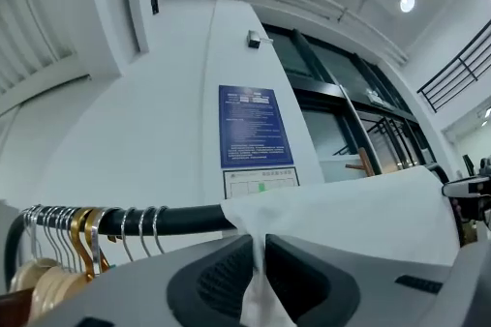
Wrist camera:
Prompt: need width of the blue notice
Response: About 11.1in.

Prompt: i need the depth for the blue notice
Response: About 24.0in.

